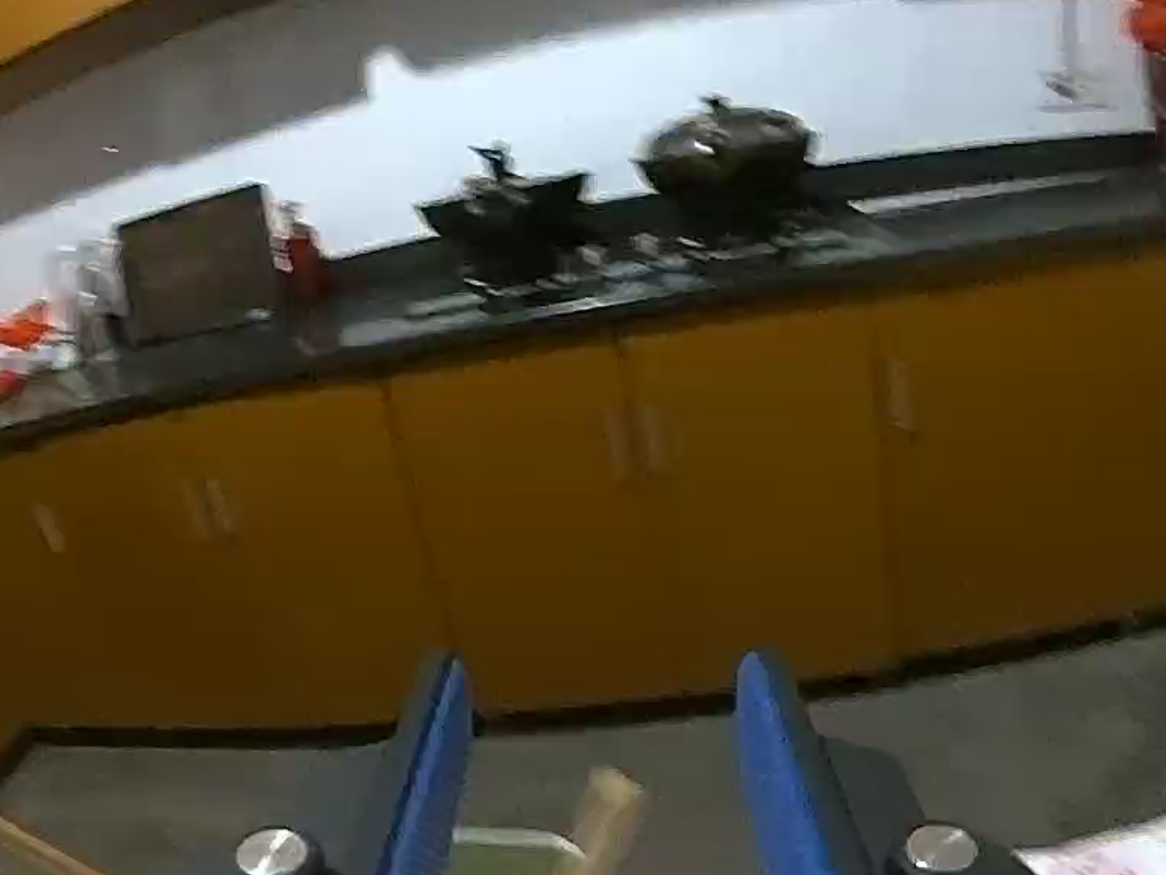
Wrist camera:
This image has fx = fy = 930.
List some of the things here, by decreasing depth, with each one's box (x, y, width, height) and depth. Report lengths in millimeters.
- wooden cabinet: [144, 385, 300, 343]; 1571 mm
- wooden cabinet: [388, 344, 287, 369]; 1489 mm
- wooden cabinet: [622, 305, 273, 387]; 1414 mm

